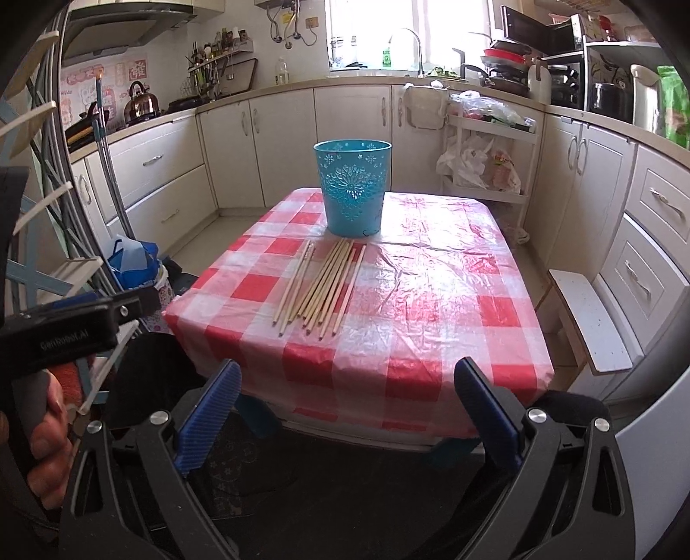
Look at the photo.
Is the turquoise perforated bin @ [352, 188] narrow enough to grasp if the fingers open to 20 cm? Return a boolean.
true
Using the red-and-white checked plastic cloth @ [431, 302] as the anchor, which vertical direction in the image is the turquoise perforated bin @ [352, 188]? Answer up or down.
up
